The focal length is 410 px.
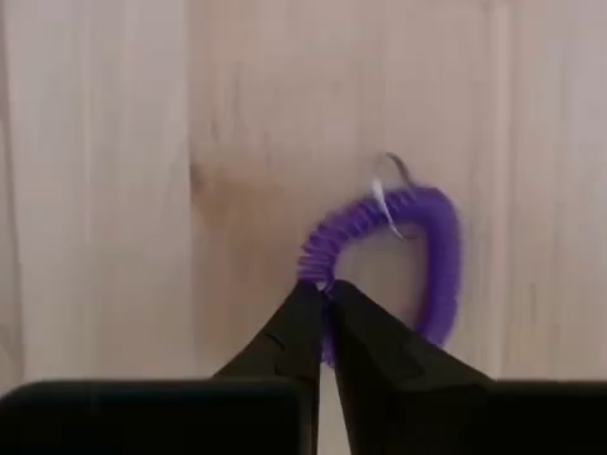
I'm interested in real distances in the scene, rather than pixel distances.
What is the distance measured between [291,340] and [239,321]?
0.046 meters

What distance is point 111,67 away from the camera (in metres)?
0.104

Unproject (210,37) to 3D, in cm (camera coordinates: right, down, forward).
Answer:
(-2.5, -5.0, 10.8)

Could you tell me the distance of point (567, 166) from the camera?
0.125 metres

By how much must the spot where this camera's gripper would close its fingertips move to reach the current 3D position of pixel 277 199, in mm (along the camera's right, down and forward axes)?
(-13, -28, 3)

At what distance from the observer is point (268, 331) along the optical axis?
0.075 metres

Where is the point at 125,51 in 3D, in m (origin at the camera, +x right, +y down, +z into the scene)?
(-0.046, -0.046, 0.105)

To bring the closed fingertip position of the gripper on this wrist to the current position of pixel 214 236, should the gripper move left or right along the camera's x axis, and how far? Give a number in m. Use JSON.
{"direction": "left", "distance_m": 0.030}

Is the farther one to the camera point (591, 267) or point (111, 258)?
point (591, 267)

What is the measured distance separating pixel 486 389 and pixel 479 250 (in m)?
0.094

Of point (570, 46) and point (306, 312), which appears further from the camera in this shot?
point (570, 46)

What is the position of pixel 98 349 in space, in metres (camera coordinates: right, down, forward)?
(-0.056, 0.033, 0.108)

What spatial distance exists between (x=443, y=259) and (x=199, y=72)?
0.085 meters

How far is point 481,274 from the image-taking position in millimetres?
123

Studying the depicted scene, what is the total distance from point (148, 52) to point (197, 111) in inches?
0.77

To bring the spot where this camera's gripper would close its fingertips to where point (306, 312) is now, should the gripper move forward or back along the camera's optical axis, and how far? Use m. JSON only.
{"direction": "back", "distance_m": 0.026}

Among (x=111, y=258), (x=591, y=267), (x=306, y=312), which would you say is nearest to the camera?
(x=306, y=312)

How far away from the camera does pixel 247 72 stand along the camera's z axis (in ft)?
0.360

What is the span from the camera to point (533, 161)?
4.87 inches

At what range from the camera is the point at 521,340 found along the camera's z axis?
127mm

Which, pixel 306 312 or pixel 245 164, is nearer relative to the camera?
pixel 306 312

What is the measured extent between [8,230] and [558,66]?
161 mm

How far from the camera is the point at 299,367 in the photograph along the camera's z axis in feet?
0.205

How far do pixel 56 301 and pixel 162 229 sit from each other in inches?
1.34

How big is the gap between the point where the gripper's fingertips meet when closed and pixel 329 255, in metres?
0.013

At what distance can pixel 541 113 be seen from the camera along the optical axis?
12.3 centimetres

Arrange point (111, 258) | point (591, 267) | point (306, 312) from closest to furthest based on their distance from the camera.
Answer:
1. point (306, 312)
2. point (111, 258)
3. point (591, 267)
